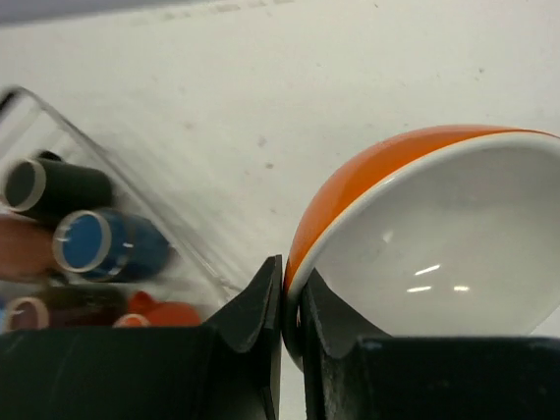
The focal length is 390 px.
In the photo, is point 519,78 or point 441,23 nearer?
point 519,78

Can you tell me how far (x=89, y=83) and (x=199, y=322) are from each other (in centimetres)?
32.9

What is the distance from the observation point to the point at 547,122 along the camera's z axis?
326 mm

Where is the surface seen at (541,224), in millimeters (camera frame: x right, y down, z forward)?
(103, 6, 147)

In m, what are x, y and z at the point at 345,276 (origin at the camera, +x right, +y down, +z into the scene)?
(0.029, 0.029, 0.170)

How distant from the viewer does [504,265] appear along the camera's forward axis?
16.2 cm

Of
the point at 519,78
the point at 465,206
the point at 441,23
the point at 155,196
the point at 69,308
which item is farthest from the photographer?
the point at 155,196

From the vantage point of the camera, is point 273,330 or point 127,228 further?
point 127,228

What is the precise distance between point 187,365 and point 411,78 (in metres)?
0.385

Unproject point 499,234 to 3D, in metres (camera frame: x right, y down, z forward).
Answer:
(0.093, 0.010, 0.159)

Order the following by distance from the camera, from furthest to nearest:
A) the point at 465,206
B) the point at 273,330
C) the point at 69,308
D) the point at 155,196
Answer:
the point at 155,196 > the point at 69,308 > the point at 465,206 > the point at 273,330

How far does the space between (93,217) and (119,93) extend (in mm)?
211

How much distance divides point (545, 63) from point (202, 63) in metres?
0.343

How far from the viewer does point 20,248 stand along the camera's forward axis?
352 mm

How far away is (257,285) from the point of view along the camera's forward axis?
11.1 centimetres

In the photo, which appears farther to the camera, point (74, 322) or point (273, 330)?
point (74, 322)

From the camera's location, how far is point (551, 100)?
0.329 meters

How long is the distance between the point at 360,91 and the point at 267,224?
160 mm

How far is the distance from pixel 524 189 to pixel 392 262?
6.2cm

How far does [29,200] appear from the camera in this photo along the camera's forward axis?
0.333 m

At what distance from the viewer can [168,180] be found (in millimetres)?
420

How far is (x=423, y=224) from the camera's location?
0.170 metres

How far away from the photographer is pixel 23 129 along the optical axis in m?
0.492
